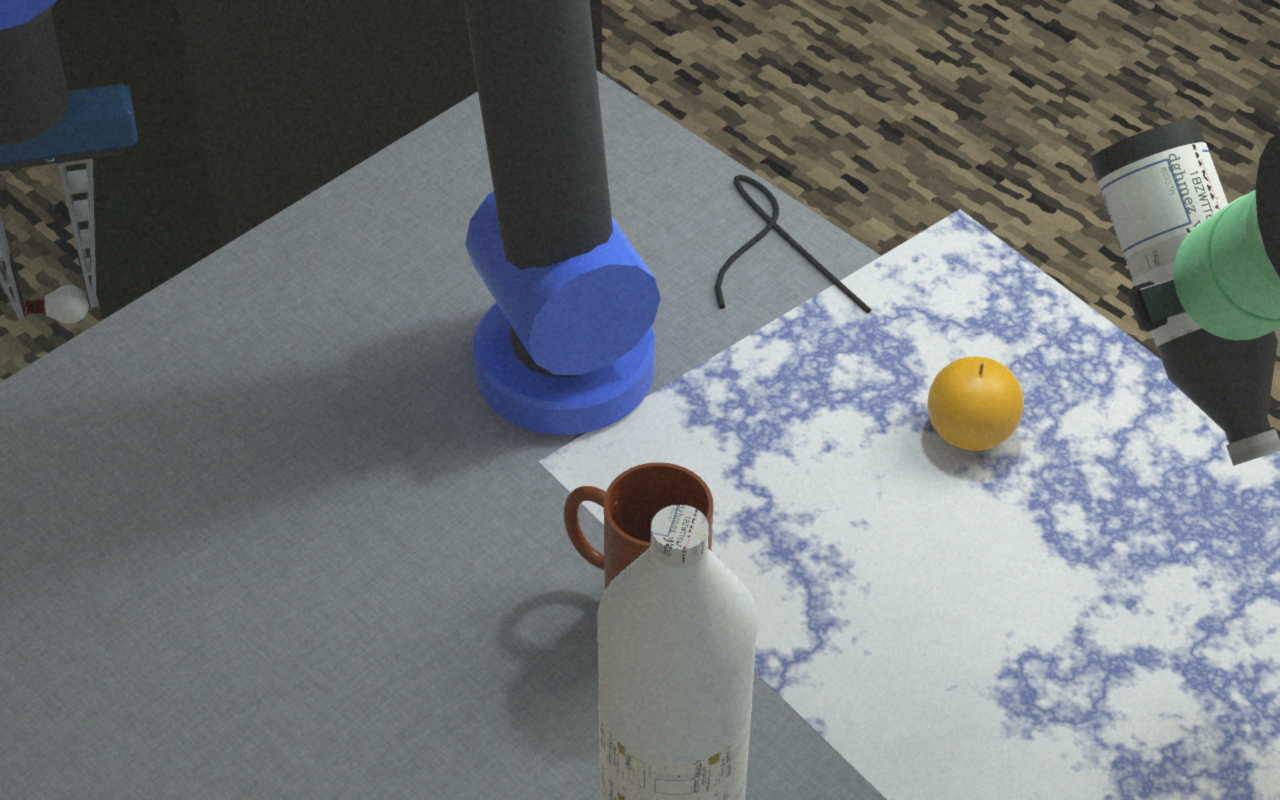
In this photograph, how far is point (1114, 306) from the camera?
3.032 meters

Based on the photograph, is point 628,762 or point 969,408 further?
point 969,408

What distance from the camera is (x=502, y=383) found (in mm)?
1597

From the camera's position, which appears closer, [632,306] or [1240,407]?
[1240,407]

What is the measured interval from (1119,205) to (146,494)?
71.2cm

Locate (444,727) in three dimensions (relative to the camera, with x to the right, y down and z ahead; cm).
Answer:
(-12.7, 21.4, 143.9)

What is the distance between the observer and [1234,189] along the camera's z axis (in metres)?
3.194

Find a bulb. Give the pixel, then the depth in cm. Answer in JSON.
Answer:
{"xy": [61, 304], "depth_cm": 137.5}

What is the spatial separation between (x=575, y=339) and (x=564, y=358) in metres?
0.018

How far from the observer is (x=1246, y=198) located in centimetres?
116.6

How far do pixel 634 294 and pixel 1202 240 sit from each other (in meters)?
0.457

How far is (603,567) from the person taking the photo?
58.77 inches

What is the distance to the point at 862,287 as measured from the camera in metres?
1.715

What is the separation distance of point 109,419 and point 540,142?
41.8 centimetres

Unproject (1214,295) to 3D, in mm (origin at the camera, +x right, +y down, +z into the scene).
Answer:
(313, -57, 1203)

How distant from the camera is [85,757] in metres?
1.423

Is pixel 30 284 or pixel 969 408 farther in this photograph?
pixel 30 284

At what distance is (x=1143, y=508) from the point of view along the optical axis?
1.566m
